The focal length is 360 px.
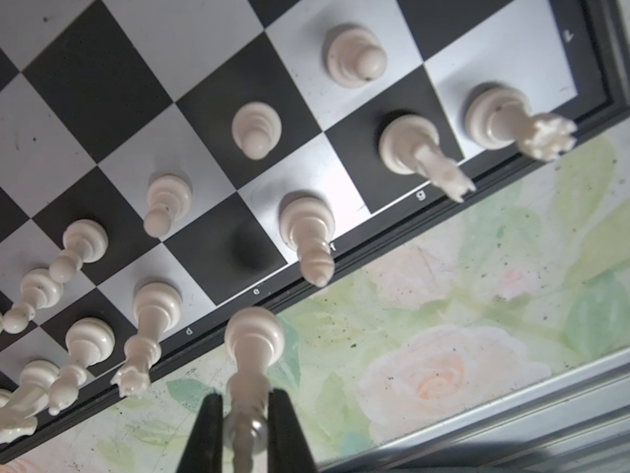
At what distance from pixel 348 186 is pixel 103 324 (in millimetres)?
115

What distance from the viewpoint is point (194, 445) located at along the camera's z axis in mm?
71

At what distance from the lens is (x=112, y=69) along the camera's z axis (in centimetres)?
10.4

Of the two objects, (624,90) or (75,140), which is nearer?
(75,140)

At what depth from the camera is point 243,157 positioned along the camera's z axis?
0.12 m

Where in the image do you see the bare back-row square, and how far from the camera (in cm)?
(234,250), 13.9 cm

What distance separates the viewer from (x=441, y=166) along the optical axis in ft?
0.34

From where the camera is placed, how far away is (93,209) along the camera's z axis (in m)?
0.12

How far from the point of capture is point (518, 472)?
24.1 centimetres

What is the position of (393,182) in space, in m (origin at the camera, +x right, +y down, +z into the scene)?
(0.026, -0.018, 0.136)

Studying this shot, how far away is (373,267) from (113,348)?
12.3 centimetres

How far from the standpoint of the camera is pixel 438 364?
210 mm

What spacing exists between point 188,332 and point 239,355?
0.208 ft

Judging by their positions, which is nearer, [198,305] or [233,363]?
[198,305]

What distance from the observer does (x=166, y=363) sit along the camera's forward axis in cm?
16.0

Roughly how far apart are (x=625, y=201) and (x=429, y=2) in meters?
0.12

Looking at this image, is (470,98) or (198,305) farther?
(198,305)

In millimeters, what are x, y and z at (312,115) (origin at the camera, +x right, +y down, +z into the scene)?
(-2, -38, 121)
